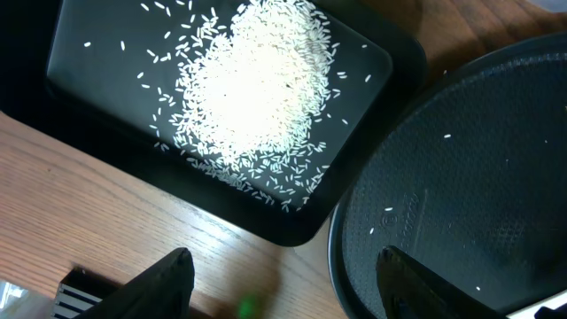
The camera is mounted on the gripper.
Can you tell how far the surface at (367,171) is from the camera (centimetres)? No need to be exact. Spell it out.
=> Twenty-six centimetres.
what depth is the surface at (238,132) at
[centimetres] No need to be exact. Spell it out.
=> Twenty-five centimetres.
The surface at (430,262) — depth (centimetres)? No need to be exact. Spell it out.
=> Twenty-nine centimetres.
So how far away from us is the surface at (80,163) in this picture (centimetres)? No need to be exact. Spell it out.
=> Twenty-seven centimetres.
